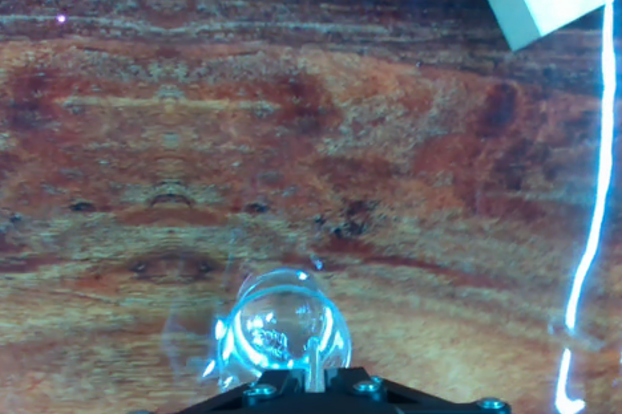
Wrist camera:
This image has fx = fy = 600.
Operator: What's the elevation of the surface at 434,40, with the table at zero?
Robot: 0.000m
